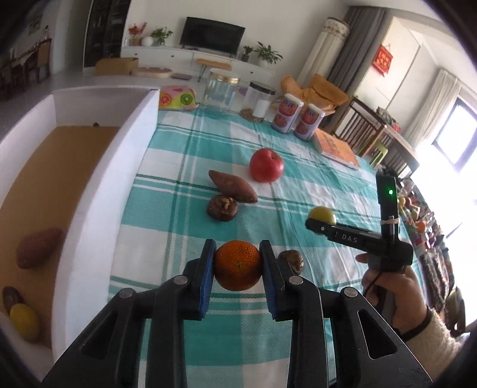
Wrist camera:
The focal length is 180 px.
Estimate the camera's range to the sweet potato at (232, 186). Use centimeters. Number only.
29.1
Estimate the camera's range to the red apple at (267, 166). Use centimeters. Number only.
33.0
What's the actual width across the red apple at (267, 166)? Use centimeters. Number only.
6.6
